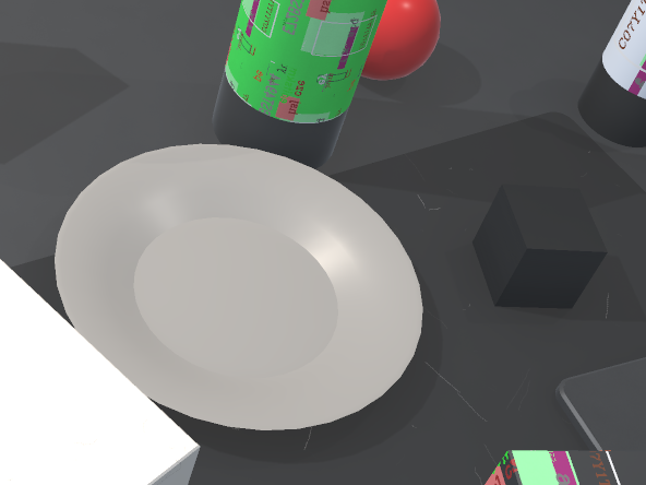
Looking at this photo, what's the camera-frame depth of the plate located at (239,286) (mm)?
612 millimeters

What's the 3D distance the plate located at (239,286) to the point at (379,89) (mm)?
212 millimeters

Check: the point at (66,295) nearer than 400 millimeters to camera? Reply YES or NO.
NO

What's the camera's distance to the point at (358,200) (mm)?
656 millimeters

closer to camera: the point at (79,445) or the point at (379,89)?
the point at (79,445)

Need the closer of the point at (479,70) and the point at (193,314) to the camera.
the point at (193,314)

